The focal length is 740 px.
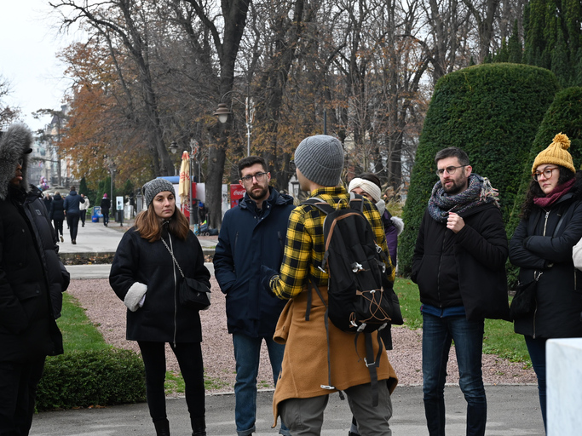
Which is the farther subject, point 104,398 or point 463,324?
point 104,398

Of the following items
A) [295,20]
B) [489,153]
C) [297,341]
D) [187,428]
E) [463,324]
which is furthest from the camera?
[295,20]

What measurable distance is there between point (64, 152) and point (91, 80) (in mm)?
8186

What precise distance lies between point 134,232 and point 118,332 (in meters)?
5.28

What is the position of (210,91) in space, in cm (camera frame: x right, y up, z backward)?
(-335, 528, -3070)

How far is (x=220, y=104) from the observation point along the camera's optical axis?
1077 inches

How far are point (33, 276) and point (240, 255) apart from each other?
1.48 metres

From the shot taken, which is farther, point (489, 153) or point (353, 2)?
point (353, 2)

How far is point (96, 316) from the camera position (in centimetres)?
1138

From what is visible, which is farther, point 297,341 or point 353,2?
point 353,2

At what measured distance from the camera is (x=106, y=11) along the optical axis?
32761mm

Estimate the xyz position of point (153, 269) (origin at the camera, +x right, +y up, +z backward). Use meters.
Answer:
(-0.94, -0.35, -5.01)

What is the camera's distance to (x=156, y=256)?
198 inches

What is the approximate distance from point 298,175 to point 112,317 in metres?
8.10

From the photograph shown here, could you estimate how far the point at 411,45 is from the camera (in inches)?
1162

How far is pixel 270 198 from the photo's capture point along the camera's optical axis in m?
5.10

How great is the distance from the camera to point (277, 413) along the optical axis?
3668mm

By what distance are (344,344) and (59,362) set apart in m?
3.38

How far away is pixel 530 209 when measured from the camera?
4.72m

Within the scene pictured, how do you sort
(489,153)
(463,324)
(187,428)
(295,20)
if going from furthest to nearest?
(295,20) → (489,153) → (187,428) → (463,324)

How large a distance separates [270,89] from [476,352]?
26.2 meters

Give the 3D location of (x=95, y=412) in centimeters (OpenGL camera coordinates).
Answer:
(-161, -160, -604)

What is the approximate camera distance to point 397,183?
115 ft
